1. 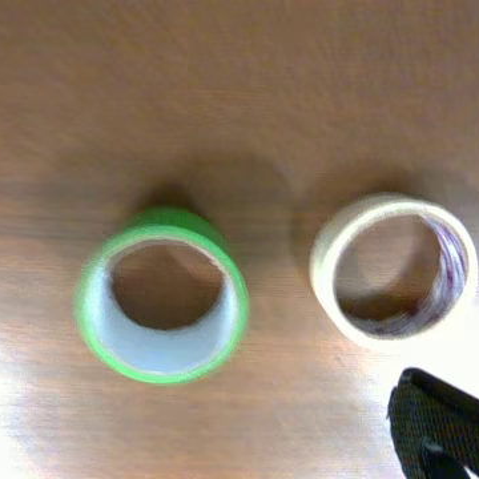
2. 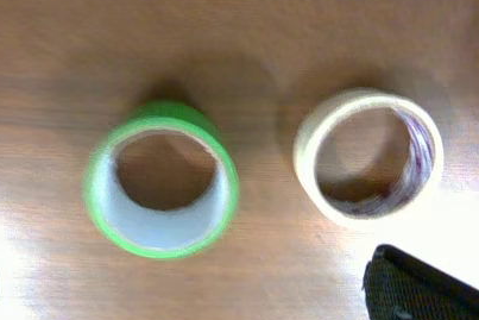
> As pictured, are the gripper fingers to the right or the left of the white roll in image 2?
Left
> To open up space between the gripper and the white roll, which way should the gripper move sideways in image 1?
Left
